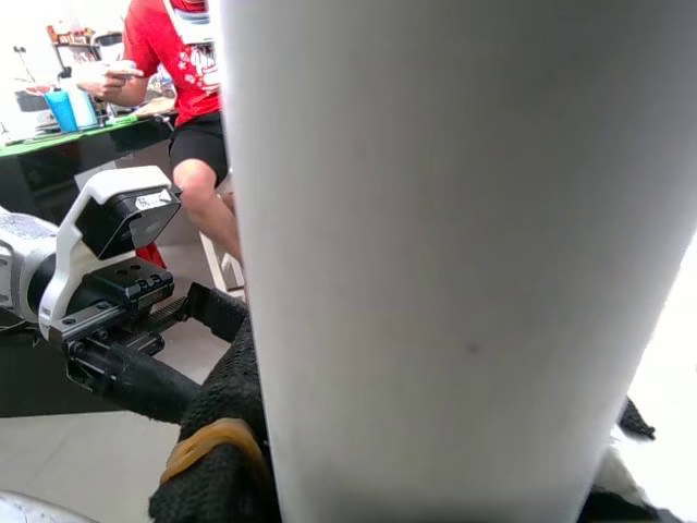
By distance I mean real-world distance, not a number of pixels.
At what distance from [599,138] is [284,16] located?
0.031 metres

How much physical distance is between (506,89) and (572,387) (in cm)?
3.7

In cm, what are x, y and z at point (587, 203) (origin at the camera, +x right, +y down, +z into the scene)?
(2.3, -0.5, 4.2)

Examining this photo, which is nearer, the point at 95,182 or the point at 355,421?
the point at 355,421

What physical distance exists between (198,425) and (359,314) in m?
0.035

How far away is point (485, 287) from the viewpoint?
0.149 ft

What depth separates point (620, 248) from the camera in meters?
0.045

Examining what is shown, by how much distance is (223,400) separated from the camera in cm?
6.8

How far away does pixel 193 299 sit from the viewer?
26.7 centimetres

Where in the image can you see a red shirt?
(175, 65)

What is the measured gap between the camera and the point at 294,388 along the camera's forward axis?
0.060m

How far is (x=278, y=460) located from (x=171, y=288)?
0.703 ft

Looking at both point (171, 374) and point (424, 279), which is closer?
point (424, 279)

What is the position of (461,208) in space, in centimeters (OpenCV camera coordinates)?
(1.1, -0.5, 4.2)

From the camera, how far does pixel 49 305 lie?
21.9 cm

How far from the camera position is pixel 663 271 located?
5.0 cm

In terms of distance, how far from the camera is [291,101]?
0.044 meters

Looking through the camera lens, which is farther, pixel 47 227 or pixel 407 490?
pixel 47 227
